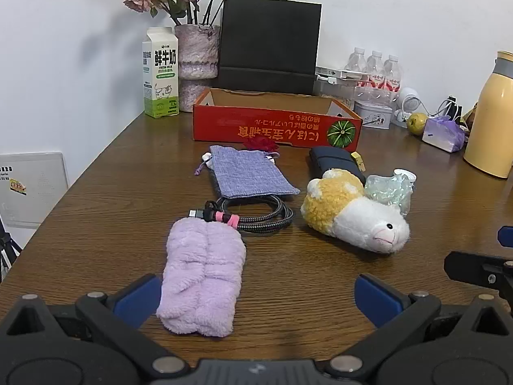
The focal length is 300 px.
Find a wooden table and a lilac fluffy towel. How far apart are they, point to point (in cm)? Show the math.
Wooden table: pixel (98, 215), depth ≈ 31.8 cm
Lilac fluffy towel: pixel (201, 281), depth ≈ 19.4 cm
Difference in the image plane ≈ 15.3 cm
Depth difference = 31.8 − 19.4 = 12.4 cm
Total distance = √(difference in the image plane² + depth difference²) = √(15.3² + 12.4²) = 19.7 cm
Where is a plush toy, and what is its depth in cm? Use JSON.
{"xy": [354, 215], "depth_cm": 28.4}
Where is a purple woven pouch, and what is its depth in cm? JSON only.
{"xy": [252, 171], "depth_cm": 42.0}
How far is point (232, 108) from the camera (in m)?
0.526
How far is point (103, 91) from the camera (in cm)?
80.7
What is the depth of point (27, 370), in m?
0.044
